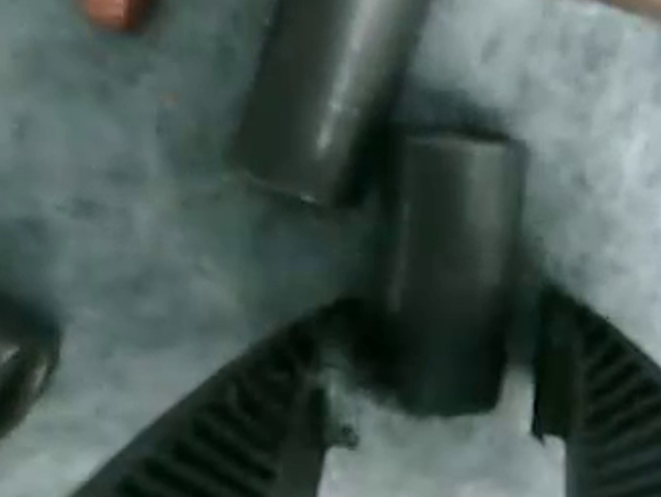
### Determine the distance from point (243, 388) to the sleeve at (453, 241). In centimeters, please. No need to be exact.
3 centimeters

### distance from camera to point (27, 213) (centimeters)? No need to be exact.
13 centimeters

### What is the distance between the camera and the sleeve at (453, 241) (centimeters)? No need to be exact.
11 centimeters

